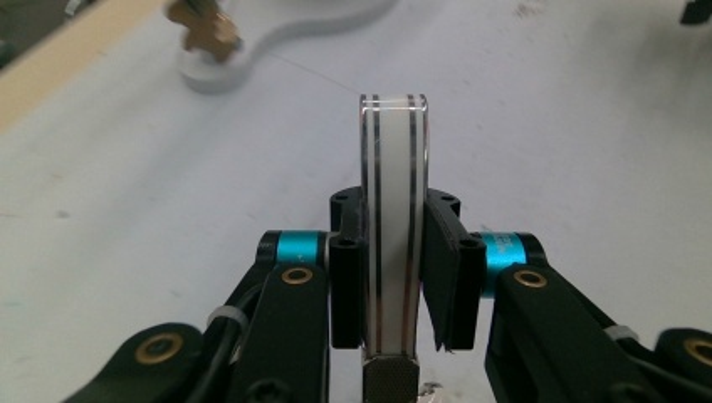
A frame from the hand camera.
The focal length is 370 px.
Range to pixel (162, 135)? (Unit: mm)
269 millimeters
Could you estimate how far pixel (299, 200) is from the camera? (Unit: mm)
247 millimeters
Pixel (563, 313) and pixel (591, 276): how much farther off is the second one? (Unit: mm)
166 millimeters
Guess how far pixel (93, 222) is from the lens. (Unit: mm)
239 millimeters
Is pixel (301, 193) at less than 100 millimeters from the camera?
no
distance camera pixel (215, 71)
(Unit: mm)
280 millimeters
